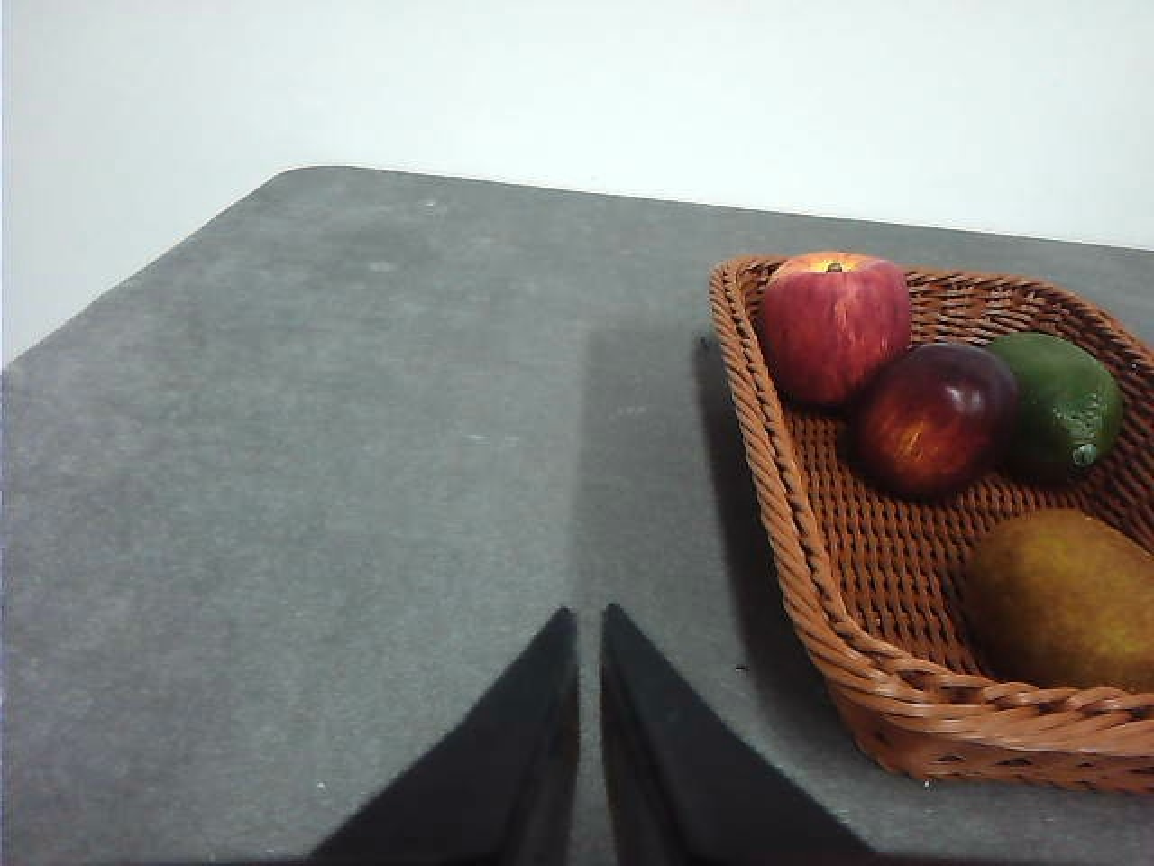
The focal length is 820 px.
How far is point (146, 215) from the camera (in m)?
0.723
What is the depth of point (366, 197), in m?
0.655
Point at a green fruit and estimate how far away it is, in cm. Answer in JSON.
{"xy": [1068, 424], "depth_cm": 33.4}
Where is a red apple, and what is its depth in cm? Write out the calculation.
Position in the image: (835, 307)
Edges: (833, 251), (833, 406)
Apparent size = 406 - 251 = 155 px
Actual size: about 7.5 cm
Depth = focal length * actual size / apparent size = 820 * 7.5 / 155 = 39.7 cm
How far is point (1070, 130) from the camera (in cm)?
67.4
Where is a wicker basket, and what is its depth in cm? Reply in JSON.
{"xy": [871, 563], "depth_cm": 31.1}
